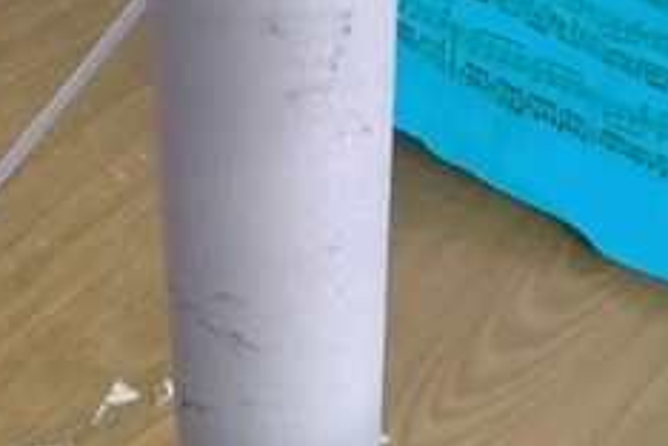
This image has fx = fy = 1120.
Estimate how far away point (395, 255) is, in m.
0.321
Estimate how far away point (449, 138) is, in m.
0.333
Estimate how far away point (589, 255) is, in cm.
35.1
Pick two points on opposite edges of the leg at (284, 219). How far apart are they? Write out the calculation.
Real span ≈ 1.3 cm
Edges: (165, 215), (385, 224)
Span in pixels = sqrt((385 - 165)^2 + (224 - 215)^2) = 220 px
